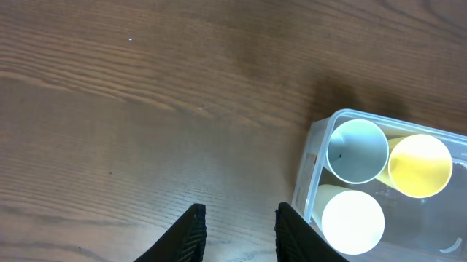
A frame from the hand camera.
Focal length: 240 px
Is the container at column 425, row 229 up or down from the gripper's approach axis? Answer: To aim directly at the container at column 425, row 229, the end effector must shift, in its own frame, down.
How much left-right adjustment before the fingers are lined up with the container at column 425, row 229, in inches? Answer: Compared with the fingertips, the container at column 425, row 229 sits off to the side by 12 in to the right.
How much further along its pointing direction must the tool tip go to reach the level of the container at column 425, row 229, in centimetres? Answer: Measured along the approach axis, the fingertips are short of the container at column 425, row 229 by 20 cm.
